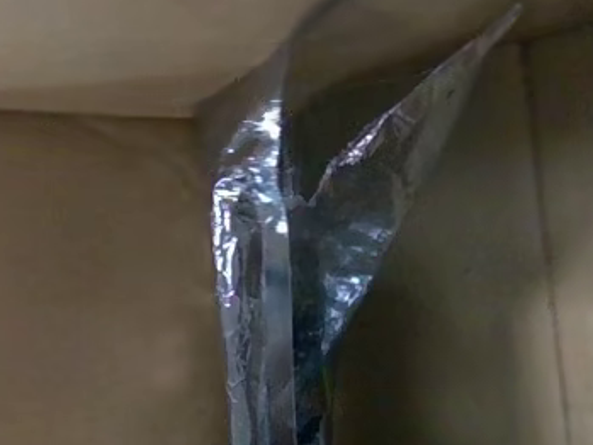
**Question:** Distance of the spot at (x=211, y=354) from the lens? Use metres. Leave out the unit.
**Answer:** 0.271

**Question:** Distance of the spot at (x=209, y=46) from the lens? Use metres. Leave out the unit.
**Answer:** 0.187

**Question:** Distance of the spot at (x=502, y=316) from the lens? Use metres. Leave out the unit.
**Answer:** 0.229

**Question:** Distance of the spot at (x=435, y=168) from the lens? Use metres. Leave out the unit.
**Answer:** 0.244

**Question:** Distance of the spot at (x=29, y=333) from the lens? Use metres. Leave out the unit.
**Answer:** 0.220

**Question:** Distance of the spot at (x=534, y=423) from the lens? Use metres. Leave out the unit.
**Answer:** 0.223

